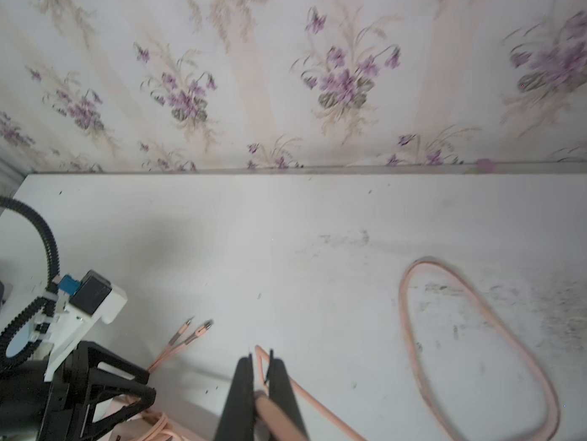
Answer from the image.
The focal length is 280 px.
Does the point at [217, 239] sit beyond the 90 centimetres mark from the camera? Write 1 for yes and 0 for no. 0
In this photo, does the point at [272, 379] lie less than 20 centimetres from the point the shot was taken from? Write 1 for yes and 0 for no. 1
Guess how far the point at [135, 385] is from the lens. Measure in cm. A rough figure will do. 28 centimetres.
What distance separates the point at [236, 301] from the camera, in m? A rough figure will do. 0.37 metres.
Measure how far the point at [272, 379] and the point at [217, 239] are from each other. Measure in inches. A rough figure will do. 14 inches.
